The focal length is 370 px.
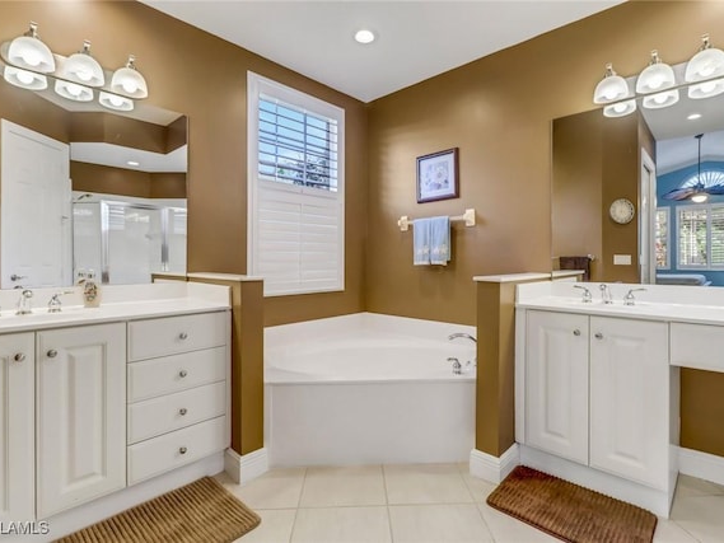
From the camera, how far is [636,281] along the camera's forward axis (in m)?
2.07

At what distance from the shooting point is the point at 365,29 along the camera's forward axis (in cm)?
235

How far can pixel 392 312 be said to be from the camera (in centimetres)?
327

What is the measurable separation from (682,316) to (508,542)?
117cm

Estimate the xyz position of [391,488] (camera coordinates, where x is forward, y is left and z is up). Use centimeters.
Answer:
(181, -14, -106)

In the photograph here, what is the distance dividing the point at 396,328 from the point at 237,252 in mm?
1463

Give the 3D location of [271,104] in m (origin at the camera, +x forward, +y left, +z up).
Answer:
(2.79, 0.67, 1.24)

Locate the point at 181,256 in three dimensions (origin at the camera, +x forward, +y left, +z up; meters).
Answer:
(2.30, 1.11, 0.09)

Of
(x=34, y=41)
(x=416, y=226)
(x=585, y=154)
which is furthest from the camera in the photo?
(x=416, y=226)

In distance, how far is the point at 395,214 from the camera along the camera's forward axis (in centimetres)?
325

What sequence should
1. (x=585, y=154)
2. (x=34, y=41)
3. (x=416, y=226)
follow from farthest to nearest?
(x=416, y=226) → (x=585, y=154) → (x=34, y=41)

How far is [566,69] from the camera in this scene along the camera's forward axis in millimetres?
2321

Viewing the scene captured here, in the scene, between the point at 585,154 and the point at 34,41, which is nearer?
the point at 34,41

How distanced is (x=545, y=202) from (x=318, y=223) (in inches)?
66.7

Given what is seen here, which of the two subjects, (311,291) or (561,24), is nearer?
(561,24)

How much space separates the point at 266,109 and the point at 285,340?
1725mm

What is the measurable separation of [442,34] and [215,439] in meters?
2.75

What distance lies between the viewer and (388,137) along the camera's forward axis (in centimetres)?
328

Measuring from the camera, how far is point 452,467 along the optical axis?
200cm

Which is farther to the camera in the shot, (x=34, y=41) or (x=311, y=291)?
(x=311, y=291)

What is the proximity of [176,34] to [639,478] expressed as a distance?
11.2 feet

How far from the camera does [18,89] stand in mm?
1796

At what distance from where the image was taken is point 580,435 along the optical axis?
5.79 feet
